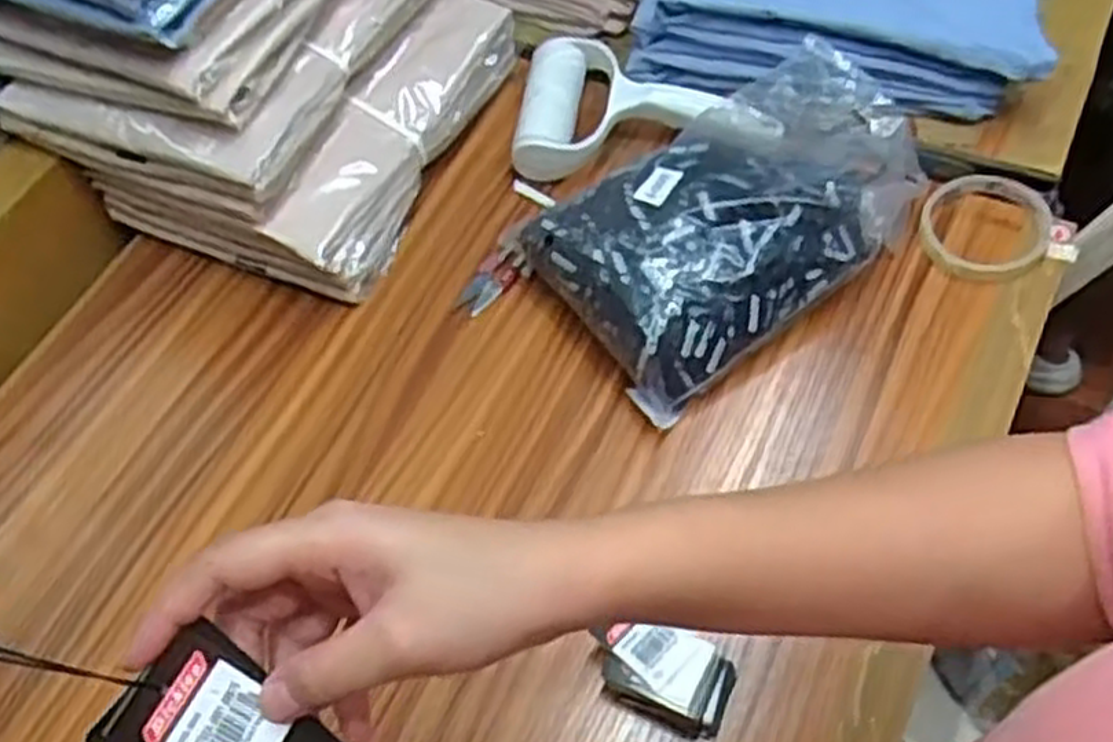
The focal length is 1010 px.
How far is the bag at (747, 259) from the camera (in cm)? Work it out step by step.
Edges: (587, 330), (885, 94)
Physical size ≈ 25.4 cm
Apparent size = √((885 − 587)² + (330 − 94)²) = 380 px
Distance = focal length × physical size / apparent size = 1010 × 25.4 / 380 = 67.5 cm
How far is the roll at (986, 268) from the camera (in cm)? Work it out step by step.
Edges: (917, 227), (1055, 227)
Physical size ≈ 9.4 cm
Apparent size = 1055 − 917 = 138 px
Distance = focal length × physical size / apparent size = 1010 × 9.4 / 138 = 68.8 cm
